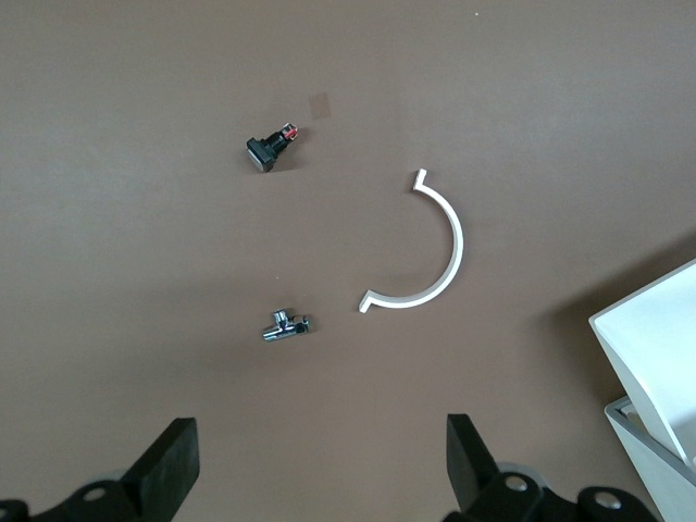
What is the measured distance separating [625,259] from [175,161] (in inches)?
23.18

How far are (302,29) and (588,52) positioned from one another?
344 millimetres

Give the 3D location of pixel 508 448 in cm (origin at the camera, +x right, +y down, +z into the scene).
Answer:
(21.8, 25.4, 58.2)

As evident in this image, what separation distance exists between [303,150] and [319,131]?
3.0 cm

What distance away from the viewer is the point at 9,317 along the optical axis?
57.0 centimetres

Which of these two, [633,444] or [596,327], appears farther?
[633,444]

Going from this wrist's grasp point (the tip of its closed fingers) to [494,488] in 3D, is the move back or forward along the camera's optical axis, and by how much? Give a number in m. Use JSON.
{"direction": "back", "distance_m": 0.061}

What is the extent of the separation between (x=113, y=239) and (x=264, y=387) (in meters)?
0.281

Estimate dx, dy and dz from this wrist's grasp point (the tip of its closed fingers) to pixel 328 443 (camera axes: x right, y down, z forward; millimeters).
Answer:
(-21, 186, 423)

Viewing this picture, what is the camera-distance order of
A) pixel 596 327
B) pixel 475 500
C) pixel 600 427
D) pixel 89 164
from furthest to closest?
pixel 600 427 > pixel 89 164 > pixel 596 327 > pixel 475 500

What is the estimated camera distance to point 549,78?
505 mm

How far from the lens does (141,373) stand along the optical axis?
1.897 ft

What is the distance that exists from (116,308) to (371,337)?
345 mm

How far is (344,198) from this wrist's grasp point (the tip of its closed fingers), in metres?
0.398

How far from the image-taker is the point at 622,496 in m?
0.095

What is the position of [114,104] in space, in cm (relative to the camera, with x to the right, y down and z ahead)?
(-29.6, -20.1, 52.2)

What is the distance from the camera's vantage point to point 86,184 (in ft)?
1.768

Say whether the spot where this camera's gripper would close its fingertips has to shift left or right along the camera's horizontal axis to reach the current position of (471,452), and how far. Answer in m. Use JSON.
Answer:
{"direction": "right", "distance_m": 0.045}

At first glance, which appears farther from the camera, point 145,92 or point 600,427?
point 600,427

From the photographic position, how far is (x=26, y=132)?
530 mm

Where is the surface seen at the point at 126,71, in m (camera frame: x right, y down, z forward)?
(-0.278, -0.240, 0.515)

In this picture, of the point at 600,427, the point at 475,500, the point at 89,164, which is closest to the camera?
the point at 475,500

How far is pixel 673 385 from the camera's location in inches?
18.63

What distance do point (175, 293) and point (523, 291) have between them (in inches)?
18.05

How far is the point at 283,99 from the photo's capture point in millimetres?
516

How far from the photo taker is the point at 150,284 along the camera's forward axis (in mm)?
558

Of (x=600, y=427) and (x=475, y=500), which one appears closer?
(x=475, y=500)
